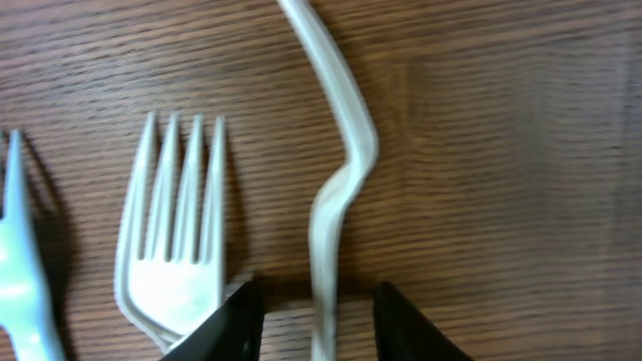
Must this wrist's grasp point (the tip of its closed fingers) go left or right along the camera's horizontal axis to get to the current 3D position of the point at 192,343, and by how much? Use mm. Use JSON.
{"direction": "left", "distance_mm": 23}

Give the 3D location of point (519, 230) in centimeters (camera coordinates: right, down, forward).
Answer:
(5.8, 1.4, 9.5)

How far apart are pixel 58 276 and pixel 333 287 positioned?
0.271 ft

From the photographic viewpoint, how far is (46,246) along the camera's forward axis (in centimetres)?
9.5

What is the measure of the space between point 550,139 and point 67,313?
15.1 cm

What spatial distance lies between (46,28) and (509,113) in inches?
4.88

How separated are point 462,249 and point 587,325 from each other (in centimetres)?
4.9

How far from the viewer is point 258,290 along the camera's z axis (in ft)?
0.308

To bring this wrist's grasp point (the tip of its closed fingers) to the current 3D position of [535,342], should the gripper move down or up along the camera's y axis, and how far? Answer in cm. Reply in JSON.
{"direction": "down", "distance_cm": 1.7}

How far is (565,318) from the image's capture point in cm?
10.1

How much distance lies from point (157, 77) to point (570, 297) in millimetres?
136

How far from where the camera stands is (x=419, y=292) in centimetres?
9.8

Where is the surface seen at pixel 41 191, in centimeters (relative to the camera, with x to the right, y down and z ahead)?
(-8.0, 0.3, 9.1)

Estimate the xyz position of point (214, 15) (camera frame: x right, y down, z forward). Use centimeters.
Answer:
(-2.7, -4.3, 8.3)

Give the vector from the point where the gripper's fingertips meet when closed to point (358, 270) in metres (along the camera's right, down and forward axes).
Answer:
(0.012, -0.007, 0.002)

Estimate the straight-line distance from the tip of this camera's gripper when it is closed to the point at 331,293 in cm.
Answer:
0.5

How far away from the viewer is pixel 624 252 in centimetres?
9.6

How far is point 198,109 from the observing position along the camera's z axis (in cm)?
8.7

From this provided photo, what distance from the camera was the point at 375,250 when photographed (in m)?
0.096

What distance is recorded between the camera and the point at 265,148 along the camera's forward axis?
0.294 feet

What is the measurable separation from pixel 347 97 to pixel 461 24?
0.115 ft

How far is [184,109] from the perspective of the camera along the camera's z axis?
8.7cm
